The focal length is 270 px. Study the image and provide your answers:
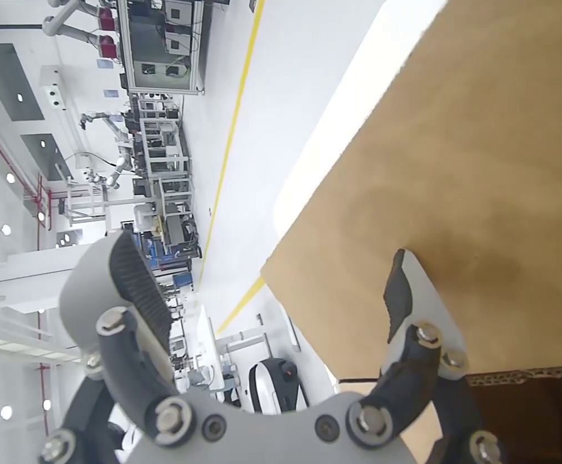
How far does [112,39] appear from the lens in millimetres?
2921

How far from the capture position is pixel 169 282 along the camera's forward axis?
6.55 m

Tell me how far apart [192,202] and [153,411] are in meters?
5.45

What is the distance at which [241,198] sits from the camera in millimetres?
2737

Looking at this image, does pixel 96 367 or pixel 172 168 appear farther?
pixel 172 168

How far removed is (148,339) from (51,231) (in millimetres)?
8445

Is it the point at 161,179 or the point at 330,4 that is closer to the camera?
the point at 330,4

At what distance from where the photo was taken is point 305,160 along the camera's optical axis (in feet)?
1.69

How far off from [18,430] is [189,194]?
5.58 m

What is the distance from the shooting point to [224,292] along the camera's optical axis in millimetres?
3933

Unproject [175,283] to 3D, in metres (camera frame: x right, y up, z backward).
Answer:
(-2.657, -1.296, -6.578)

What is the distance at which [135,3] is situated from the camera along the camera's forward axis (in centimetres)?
274.8

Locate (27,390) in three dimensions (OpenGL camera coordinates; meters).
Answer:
(-5.202, -3.238, -4.839)

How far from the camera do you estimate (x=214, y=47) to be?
2715 millimetres

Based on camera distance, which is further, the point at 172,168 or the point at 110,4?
the point at 172,168

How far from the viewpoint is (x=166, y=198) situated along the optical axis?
16.476 feet

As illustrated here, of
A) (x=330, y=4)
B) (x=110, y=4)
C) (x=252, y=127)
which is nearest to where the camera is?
(x=330, y=4)

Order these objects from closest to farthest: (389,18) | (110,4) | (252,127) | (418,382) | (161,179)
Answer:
(418,382) → (389,18) → (252,127) → (110,4) → (161,179)

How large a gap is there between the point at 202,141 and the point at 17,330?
5119mm

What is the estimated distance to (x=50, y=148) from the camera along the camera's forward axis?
19.798 ft

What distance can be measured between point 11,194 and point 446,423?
8178mm

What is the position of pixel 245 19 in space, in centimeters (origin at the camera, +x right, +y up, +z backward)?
(-27.8, 164.7, -203.7)

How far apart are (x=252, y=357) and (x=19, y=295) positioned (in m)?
4.74
